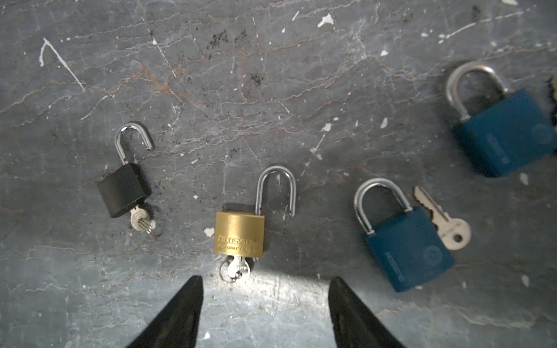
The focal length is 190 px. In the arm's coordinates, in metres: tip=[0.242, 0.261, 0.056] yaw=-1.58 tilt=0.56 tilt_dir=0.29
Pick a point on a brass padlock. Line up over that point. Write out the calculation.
Brass padlock: at (240, 233)
Where the gripper would land: (276, 253)
Gap right in the image ≈ -0.023 m
Gap up in the image ≈ 0.015 m
Image right, in the arm's axes = (cos(yaw), sin(yaw)) = (cos(-1.58), sin(-1.58)) = (-0.009, -1.000)
Image up, in the arm's axes = (-sin(yaw), cos(yaw)) = (1.000, -0.009)
Move = gap right × image right + gap up × image up = -0.023 × (-0.009, -1.000) + 0.015 × (1.000, -0.009) = (0.015, 0.023) m
New position = tip + move = (0.242, 0.261) + (0.015, 0.023) = (0.257, 0.284) m
Distance to move = √(0.015² + 0.023²) = 0.027 m
Lined up already (within 0.02 m)? 0.027 ≥ 0.02, so no
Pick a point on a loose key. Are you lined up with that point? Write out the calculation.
Loose key: at (446, 222)
Where the gripper would land: (276, 253)
Gap right in the image ≈ 0.109 m
Gap up in the image ≈ 0.024 m
Image right, in the arm's axes = (cos(yaw), sin(yaw)) = (cos(-1.58), sin(-1.58)) = (-0.009, -1.000)
Image up, in the arm's axes = (-sin(yaw), cos(yaw)) = (1.000, -0.009)
Move = gap right × image right + gap up × image up = 0.109 × (-0.009, -1.000) + 0.024 × (1.000, -0.009) = (0.023, -0.109) m
New position = tip + move = (0.242, 0.261) + (0.023, -0.109) = (0.265, 0.152) m
Distance to move = √(0.023² + (-0.109)²) = 0.111 m
Lined up (within 0.02 m)? 0.111 ≥ 0.02, so no
